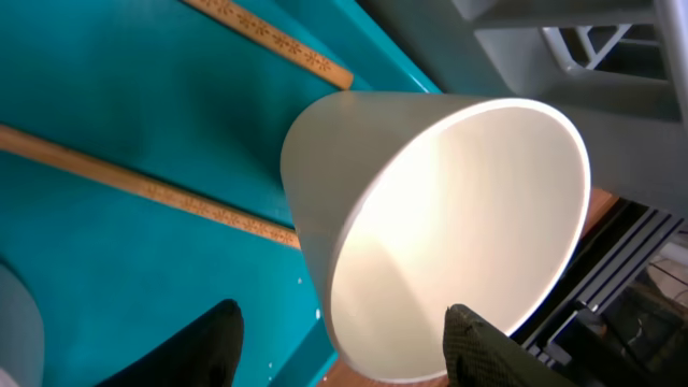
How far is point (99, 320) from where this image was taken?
0.466ft

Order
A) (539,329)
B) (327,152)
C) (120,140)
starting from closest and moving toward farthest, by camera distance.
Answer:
(327,152) < (120,140) < (539,329)

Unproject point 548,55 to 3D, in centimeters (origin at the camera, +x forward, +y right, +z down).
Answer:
(9.7, 5.7, -3.9)

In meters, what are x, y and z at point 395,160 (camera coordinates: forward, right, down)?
(0.065, 0.009, -0.006)

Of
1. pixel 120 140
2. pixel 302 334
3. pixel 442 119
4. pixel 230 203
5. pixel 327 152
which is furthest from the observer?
pixel 302 334

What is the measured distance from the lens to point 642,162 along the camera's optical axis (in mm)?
98

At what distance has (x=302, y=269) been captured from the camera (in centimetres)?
17.0

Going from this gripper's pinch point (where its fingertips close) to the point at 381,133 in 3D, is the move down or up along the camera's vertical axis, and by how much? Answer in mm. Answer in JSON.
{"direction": "up", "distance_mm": 47}

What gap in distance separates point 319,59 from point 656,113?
0.325 feet

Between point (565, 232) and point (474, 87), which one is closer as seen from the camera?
point (565, 232)

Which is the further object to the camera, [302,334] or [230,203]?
[302,334]

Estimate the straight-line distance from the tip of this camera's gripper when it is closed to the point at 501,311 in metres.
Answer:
0.049

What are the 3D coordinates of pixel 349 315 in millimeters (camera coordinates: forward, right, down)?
(101, 1, 35)

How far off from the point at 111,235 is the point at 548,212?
0.491 ft

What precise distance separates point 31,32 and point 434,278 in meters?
0.144

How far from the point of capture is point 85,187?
0.120 meters

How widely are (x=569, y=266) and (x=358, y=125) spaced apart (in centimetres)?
24.9

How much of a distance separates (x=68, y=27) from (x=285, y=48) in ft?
0.209

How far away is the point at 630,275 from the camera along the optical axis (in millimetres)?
276

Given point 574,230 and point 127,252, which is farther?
point 127,252

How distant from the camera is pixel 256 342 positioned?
17.8 centimetres

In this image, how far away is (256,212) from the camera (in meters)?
0.147

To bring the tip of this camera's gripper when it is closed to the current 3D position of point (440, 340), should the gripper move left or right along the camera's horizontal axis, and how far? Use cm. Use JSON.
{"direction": "right", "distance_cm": 2.9}

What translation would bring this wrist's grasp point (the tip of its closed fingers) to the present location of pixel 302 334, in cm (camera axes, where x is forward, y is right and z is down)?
(9.3, -2.2, 4.2)

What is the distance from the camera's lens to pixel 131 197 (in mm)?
127

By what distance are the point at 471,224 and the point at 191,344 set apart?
3.61 inches

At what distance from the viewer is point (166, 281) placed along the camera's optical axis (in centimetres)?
14.5
